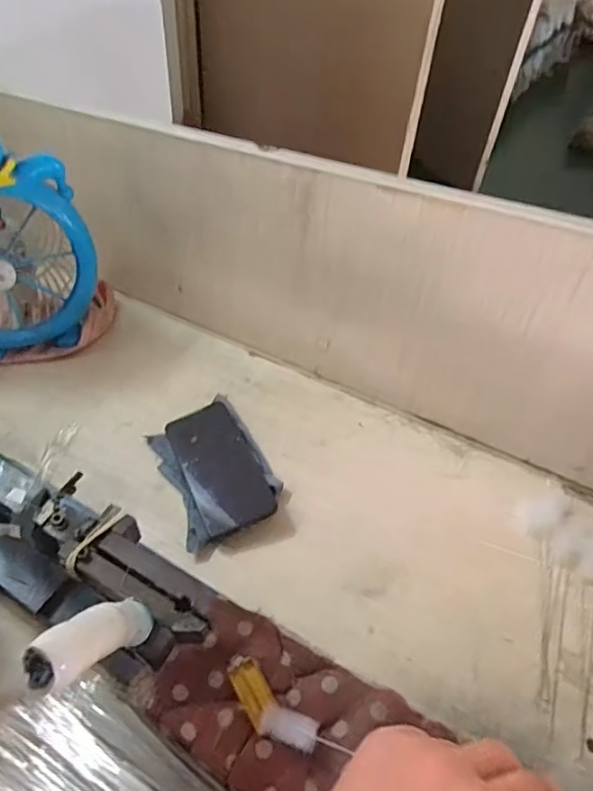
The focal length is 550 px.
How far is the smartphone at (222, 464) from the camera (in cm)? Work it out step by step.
Edges: (195, 411), (252, 525)
Actual size across the view ≈ 14.1 cm
Apparent size = √((252 − 195)² + (525 − 411)²) = 127 px
Distance from the camera = focal length × actual size ÷ apparent size = 550 × 14.1 ÷ 127 = 61.1 cm
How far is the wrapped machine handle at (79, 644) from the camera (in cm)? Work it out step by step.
Edges: (26, 675), (146, 607)
Actual size across the view ≈ 7.3 cm
Apparent size = √((146 − 26)² + (675 − 607)²) = 138 px
Distance from the camera = focal length × actual size ÷ apparent size = 550 × 7.3 ÷ 138 = 29.1 cm
